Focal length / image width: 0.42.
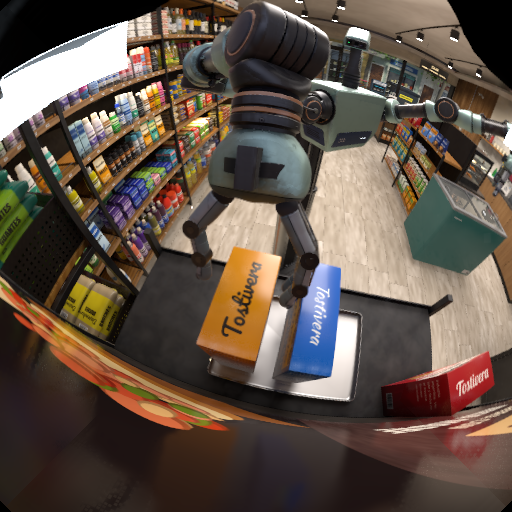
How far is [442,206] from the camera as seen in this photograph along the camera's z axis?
151.7 cm

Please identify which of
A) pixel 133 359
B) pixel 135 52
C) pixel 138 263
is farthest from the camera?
pixel 138 263

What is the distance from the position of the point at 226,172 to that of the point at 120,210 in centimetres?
158.1

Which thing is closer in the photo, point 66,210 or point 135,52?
point 66,210

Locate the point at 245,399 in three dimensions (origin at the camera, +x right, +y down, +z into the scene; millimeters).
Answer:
(-20, 276, 346)

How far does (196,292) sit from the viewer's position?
47.9cm

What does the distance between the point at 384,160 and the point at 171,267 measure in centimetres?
454.2

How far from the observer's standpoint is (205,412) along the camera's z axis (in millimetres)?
116

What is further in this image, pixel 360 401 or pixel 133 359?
pixel 133 359

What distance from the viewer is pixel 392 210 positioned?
2542mm

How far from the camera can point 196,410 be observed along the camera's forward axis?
11.2cm

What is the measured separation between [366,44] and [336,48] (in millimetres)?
6428

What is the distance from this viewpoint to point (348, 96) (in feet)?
1.605

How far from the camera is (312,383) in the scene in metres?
0.363

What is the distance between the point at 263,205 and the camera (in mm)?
2456

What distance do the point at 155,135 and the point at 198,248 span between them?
1.732 m

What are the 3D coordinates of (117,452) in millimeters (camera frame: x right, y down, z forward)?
(-30, 43, 25)

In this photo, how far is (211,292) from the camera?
1.577 ft

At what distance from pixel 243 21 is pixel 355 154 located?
427.6 centimetres

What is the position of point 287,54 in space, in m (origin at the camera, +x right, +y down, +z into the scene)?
(0.023, -0.150, 0.107)

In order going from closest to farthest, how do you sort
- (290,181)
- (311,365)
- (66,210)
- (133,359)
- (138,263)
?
(290,181)
(311,365)
(66,210)
(133,359)
(138,263)

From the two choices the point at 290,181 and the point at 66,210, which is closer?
the point at 290,181

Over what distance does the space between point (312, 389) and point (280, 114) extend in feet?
1.446
